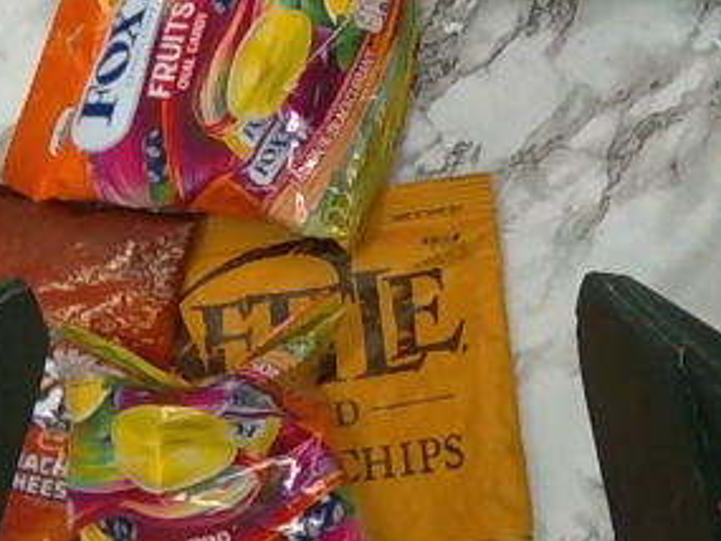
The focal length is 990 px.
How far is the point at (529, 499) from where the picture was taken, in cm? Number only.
37.7

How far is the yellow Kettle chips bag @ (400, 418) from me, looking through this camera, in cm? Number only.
39.9

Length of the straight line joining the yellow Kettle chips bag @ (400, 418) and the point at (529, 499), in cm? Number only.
5.8

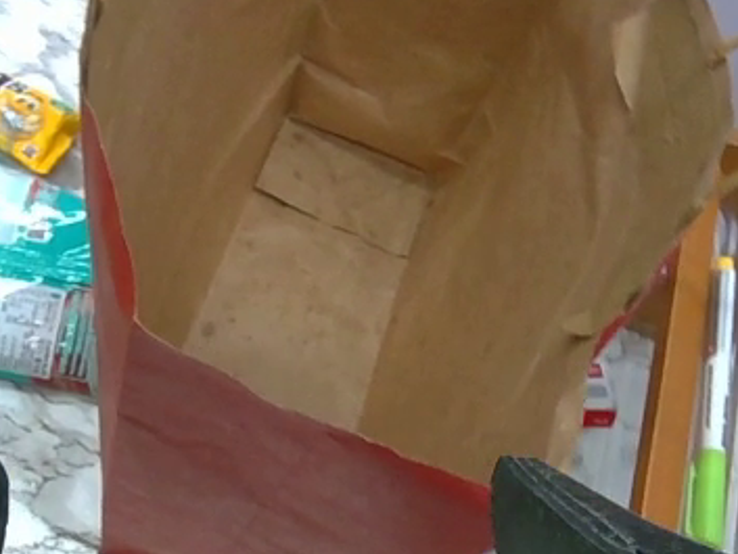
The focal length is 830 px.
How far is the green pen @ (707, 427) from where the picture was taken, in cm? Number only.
36.4

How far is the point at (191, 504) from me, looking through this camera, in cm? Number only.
28.0

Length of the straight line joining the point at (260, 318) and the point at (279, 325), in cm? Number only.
1.2

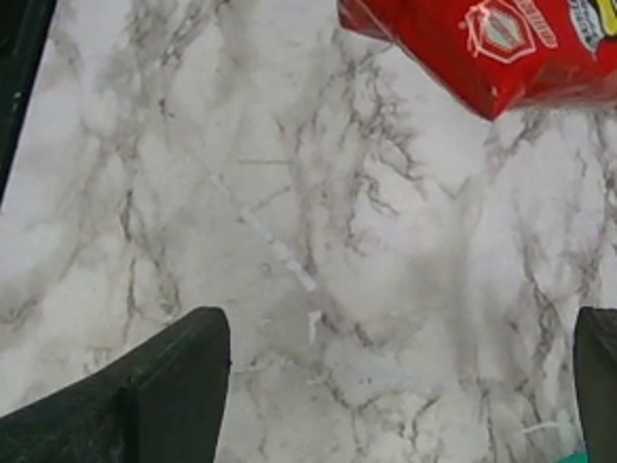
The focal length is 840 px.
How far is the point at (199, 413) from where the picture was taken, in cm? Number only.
13.3

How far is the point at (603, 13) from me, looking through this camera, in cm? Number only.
21.7

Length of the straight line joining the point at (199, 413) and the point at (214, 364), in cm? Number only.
1.1

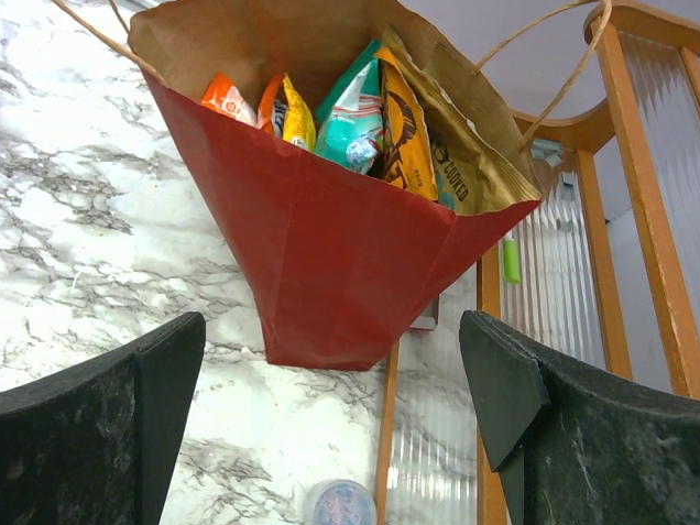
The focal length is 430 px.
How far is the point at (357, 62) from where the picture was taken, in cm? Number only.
43.3

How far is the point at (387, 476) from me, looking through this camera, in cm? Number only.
43.8

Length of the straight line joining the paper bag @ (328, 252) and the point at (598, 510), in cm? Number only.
26.9

